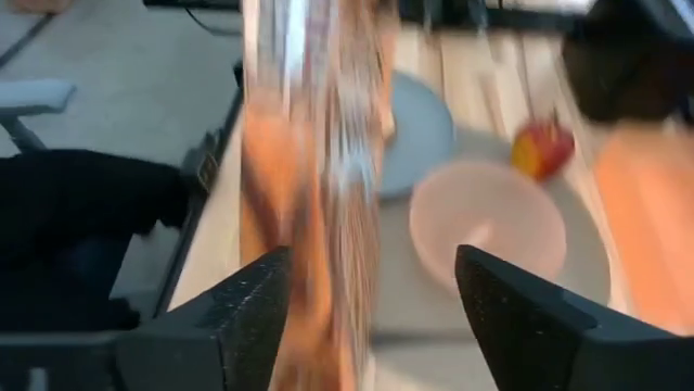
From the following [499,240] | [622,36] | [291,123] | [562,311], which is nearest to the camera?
[562,311]

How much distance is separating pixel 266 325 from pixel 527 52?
2.516 ft

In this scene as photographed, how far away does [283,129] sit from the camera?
0.404 feet

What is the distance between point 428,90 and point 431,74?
0.218ft

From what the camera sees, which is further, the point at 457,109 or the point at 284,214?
the point at 457,109

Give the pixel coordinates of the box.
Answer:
(316, 163)

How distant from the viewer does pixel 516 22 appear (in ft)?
2.274

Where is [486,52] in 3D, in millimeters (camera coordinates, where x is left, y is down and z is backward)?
(-275, -281, -671)

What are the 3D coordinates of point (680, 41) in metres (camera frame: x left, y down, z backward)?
(-0.422, -0.196, -0.434)

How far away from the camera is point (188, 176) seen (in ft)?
1.448

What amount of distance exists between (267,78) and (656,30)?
567mm

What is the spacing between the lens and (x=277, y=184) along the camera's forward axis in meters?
0.125

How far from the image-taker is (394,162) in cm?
51.5

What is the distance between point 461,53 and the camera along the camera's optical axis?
66.7cm

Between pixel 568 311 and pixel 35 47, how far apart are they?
2.797 meters

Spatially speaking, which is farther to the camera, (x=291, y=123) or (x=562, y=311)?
(x=291, y=123)

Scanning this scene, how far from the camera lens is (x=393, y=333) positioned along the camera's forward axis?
1.266ft

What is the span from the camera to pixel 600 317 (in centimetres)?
6.1
